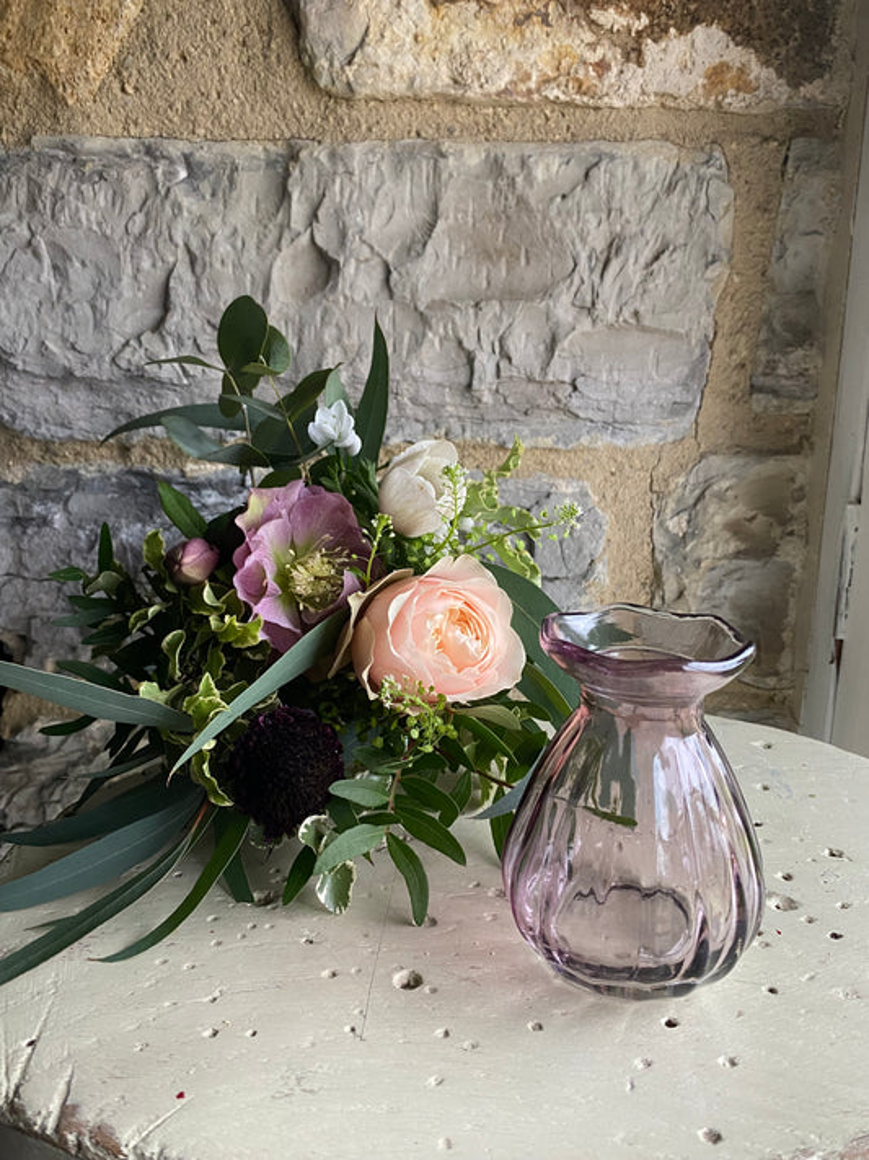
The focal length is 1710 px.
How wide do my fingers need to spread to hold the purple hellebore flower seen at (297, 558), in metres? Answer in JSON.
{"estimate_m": 0.069}
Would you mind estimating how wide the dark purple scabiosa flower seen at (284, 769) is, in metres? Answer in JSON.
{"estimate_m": 0.051}
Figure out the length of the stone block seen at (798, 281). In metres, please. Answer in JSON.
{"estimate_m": 0.144}
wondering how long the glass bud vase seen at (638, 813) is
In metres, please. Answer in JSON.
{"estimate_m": 0.134}
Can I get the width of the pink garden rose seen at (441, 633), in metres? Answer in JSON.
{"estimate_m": 0.062}
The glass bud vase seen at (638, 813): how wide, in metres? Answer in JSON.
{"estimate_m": 0.080}
